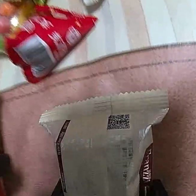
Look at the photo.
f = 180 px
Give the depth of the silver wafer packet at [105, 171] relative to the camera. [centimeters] ~8.6 cm.
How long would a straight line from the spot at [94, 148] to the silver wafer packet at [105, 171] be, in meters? ~0.013 m.
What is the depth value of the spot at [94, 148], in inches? ~3.5 in.
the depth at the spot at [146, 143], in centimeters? ~8.7 cm.
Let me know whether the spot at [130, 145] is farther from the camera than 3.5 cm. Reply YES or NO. YES.
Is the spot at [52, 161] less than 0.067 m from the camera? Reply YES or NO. NO.
